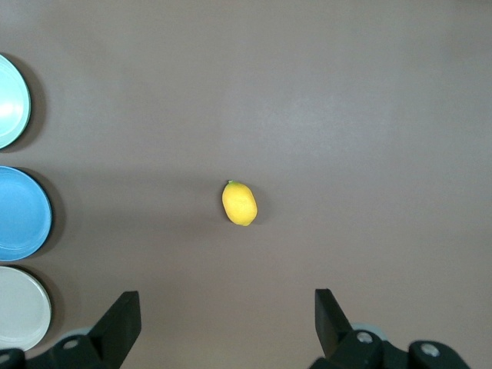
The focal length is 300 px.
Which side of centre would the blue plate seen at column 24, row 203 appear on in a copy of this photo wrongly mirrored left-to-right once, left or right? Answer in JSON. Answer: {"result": "right"}
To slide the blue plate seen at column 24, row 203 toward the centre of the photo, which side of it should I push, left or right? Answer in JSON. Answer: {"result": "left"}
